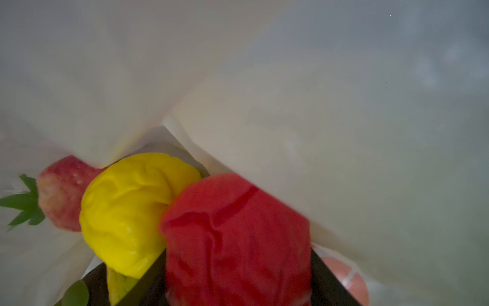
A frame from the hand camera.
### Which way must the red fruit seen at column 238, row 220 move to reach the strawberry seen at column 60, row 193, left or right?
Left

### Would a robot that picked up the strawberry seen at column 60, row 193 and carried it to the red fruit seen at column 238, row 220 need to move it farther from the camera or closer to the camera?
Closer

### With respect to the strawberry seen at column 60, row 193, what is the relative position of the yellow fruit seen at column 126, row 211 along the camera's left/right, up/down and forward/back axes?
Right 6.5 centimetres; down 0.1 centimetres; back 3.1 centimetres

